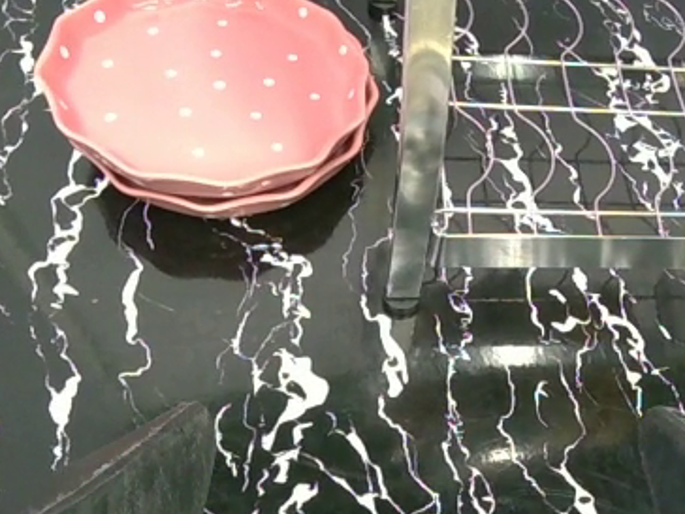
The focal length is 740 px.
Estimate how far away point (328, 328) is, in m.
0.426
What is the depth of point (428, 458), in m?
0.397
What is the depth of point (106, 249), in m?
0.434
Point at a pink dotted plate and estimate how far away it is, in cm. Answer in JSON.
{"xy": [211, 83], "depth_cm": 46.5}
